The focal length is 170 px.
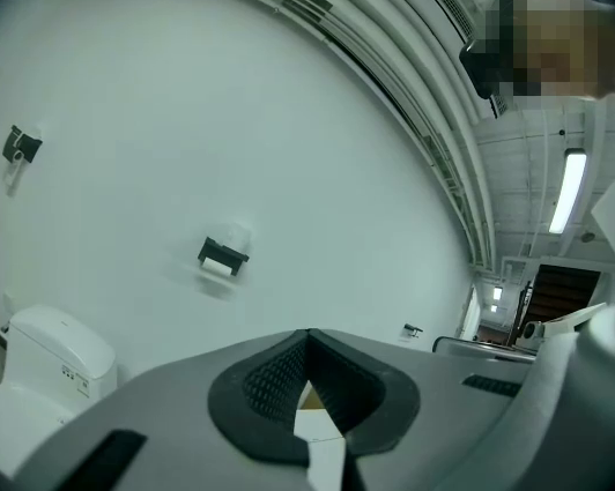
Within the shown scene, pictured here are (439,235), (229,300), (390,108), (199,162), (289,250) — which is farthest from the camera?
(439,235)

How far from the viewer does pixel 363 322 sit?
113.4 centimetres

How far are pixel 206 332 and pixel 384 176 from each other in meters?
1.389

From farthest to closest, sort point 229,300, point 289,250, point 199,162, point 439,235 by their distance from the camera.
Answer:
point 439,235 > point 289,250 > point 229,300 > point 199,162

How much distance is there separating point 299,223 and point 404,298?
3.932ft

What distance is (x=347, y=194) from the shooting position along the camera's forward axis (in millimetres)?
964

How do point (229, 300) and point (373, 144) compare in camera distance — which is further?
point (373, 144)

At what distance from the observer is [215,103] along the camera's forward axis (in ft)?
1.875

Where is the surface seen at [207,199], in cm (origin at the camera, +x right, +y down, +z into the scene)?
(-38.5, -18.2, 60.8)

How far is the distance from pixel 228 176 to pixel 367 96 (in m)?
1.178

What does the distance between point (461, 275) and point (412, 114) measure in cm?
273.2

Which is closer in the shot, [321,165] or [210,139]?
[210,139]

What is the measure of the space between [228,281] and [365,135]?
118.4cm

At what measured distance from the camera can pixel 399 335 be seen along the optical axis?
56.74 inches

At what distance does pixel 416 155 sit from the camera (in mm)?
1390

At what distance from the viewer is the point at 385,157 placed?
113.6cm

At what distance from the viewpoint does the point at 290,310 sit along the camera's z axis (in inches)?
32.76

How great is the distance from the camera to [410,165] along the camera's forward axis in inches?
52.34

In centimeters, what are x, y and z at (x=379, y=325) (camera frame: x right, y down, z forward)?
(56.8, 62.0, 124.3)

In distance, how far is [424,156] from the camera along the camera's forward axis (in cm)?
131.9

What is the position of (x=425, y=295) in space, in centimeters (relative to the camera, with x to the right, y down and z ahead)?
(128.6, 53.0, 166.0)

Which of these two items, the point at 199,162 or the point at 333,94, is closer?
the point at 199,162

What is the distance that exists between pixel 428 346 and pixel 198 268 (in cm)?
282.2
